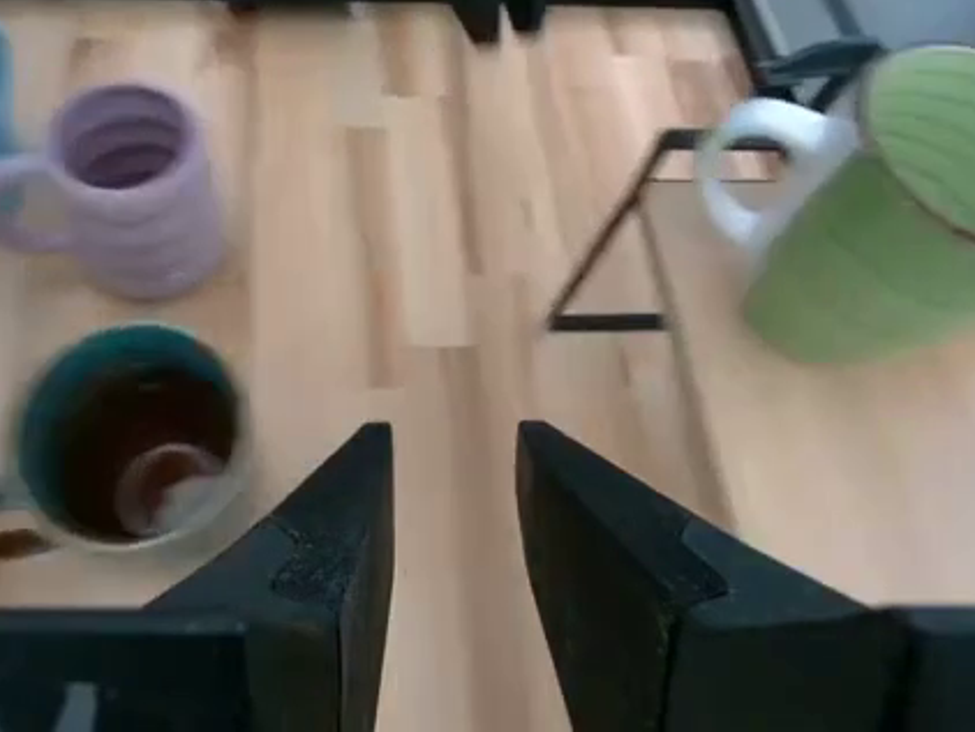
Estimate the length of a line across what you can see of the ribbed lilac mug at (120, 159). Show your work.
True span ~ 10.2 cm
Opposite edges: (78, 257), (151, 87)
Apparent span = sqrt((151 - 78)**2 + (257 - 87)**2) = 185 px
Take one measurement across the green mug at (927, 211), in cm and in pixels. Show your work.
True span ~ 9.2 cm
Opposite edges: (878, 63), (965, 326)
Apparent span = sqrt((965 - 878)**2 + (326 - 63)**2) = 277 px
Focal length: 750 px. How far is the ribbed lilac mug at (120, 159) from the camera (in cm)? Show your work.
Depth = focal length * true span / apparent span = 750 * 10.2 / 185 = 41.4 cm
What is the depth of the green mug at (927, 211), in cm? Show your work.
Depth = focal length * true span / apparent span = 750 * 9.2 / 277 = 24.9 cm
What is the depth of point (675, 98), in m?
0.579
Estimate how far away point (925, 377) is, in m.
0.310
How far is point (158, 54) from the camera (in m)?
0.553
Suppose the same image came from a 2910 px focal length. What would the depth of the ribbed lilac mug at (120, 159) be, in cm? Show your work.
Depth = focal length * true span / apparent span = 2910 * 10.2 / 185 = 160.4 cm
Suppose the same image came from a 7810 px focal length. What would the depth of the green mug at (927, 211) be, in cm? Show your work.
Depth = focal length * true span / apparent span = 7810 * 9.2 / 277 = 259.4 cm
